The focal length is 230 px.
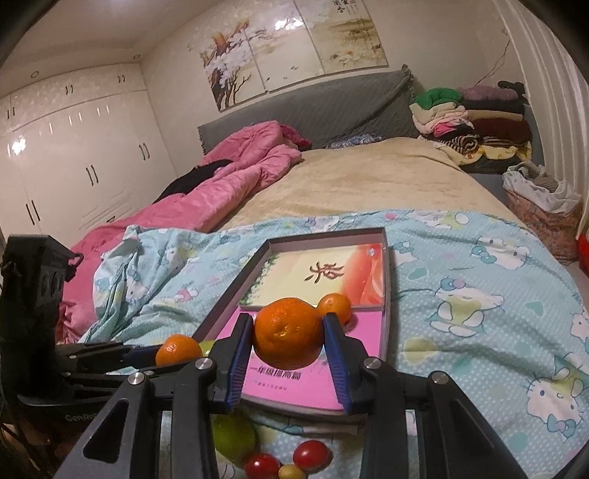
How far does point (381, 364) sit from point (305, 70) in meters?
2.385

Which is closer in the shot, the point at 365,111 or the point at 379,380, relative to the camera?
the point at 379,380

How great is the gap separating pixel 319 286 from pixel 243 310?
0.386 ft

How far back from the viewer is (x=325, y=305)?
0.246 meters

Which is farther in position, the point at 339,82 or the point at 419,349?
the point at 339,82

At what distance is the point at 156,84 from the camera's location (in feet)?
7.004

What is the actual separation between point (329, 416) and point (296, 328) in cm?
10.1

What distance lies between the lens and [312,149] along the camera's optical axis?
76.49 inches

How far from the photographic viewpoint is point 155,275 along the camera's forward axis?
0.451 meters

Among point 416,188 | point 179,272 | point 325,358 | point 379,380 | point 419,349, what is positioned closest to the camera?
point 379,380

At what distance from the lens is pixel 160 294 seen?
43.0cm

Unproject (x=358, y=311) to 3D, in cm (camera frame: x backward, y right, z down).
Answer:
(-26.0, 7.7, 8.5)

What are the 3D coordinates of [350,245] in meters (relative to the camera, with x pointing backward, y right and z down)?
(-0.383, 0.094, 0.010)

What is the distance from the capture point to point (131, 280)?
40.9 cm

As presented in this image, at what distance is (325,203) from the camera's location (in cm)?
63.3

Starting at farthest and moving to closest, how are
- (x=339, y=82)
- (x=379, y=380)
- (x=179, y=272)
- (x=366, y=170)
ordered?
(x=339, y=82)
(x=366, y=170)
(x=179, y=272)
(x=379, y=380)

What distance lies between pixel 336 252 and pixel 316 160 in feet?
3.627

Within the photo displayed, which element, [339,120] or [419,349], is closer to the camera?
[419,349]

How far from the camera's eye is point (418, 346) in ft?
0.608

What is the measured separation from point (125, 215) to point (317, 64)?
245.7cm

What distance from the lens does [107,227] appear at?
960mm

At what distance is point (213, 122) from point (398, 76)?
1858 mm

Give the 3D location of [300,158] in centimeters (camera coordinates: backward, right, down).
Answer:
(-148.6, 4.4, -54.3)
